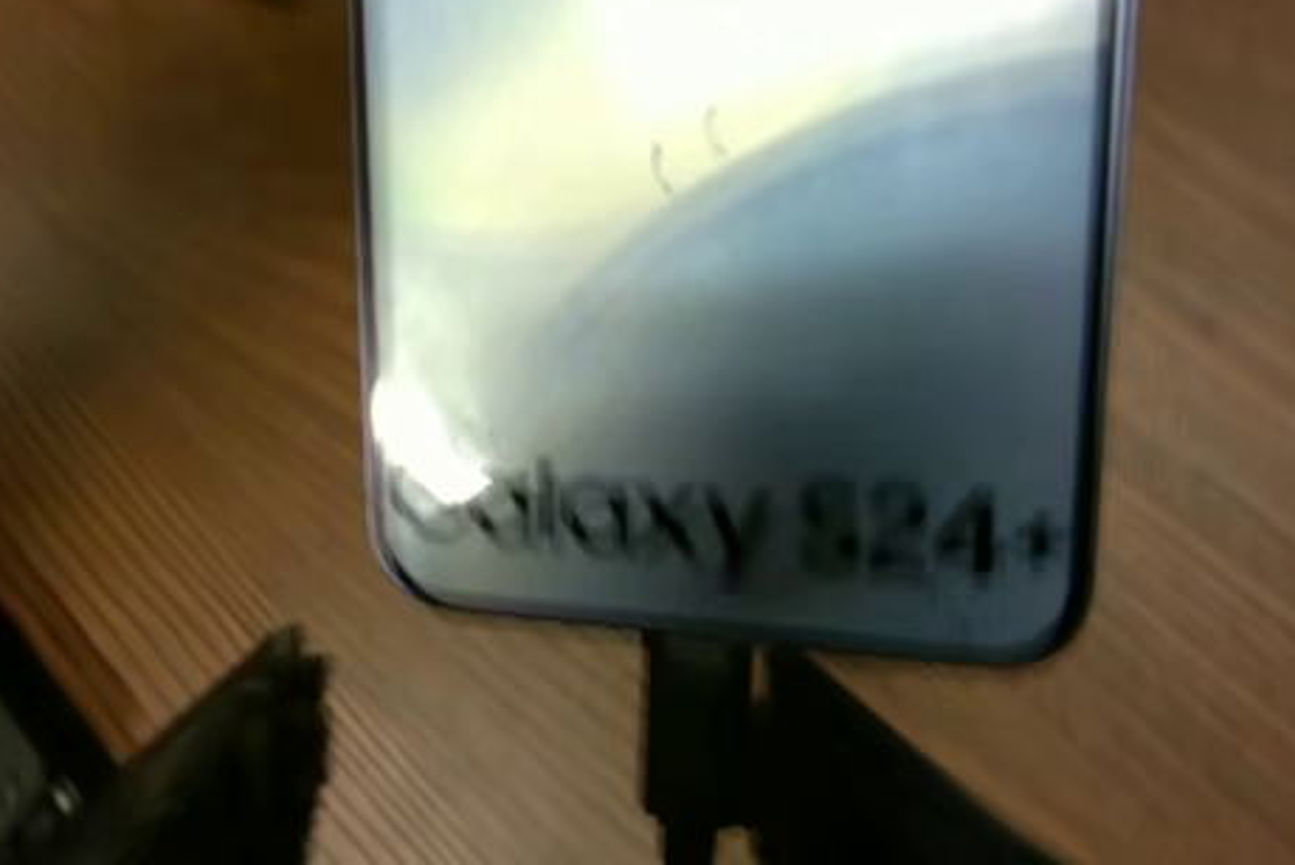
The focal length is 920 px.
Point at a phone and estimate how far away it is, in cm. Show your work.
Pixel: (744, 66)
Opposite edges: (361, 256), (1110, 256)
Size in pixels = 1110 - 361 = 749 px
Physical size: about 7.4 cm
Distance = focal length * physical size / size in pixels = 920 * 7.4 / 749 = 9.1 cm
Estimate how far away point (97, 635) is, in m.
0.332
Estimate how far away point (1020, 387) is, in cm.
8.5
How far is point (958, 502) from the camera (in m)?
0.087
